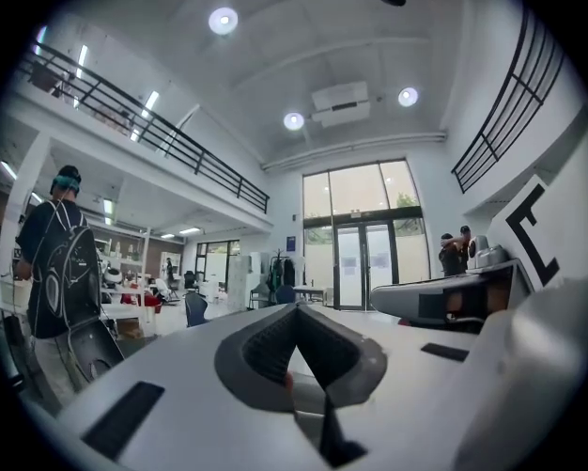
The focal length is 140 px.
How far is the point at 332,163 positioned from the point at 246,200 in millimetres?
3121

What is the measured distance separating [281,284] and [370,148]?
493.2 centimetres

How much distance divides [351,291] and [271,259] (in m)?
2.501

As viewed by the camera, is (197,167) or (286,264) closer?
(197,167)

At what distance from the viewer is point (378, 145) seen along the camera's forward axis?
11.303 feet

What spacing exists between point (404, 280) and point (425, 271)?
2.102ft

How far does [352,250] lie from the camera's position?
3.797 metres

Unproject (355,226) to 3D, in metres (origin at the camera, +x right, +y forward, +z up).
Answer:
(1.782, 3.897, 0.272)

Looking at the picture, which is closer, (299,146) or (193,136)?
(193,136)

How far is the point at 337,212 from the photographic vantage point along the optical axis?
410.5 cm

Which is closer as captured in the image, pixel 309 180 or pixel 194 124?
pixel 194 124

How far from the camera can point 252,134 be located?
12.840 feet

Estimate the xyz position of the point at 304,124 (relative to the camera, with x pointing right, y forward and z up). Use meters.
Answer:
(0.319, 3.597, 3.338)

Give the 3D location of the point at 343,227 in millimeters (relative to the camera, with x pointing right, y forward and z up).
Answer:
(1448, 4015, 248)

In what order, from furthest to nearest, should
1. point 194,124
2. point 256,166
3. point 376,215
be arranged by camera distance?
point 256,166 → point 376,215 → point 194,124

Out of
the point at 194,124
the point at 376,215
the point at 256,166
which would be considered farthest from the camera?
the point at 256,166

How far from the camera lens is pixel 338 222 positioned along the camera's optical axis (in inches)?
159.30

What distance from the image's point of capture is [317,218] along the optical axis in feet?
14.093

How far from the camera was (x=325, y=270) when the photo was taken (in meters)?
3.960

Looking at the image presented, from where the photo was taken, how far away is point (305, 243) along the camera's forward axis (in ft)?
14.308

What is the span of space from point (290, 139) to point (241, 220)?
11.583ft

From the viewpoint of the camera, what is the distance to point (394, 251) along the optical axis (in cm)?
331.7

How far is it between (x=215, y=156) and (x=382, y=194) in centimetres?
461.5
